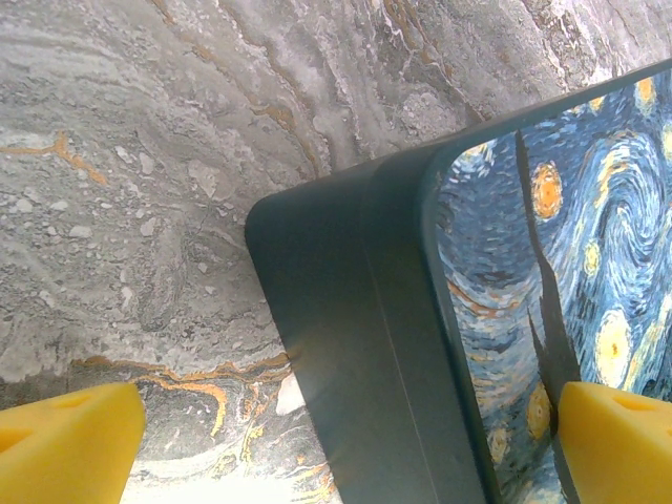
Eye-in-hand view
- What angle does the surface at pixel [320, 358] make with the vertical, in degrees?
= 3
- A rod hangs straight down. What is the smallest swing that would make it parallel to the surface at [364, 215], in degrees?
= 3
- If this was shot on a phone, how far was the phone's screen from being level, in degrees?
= 36
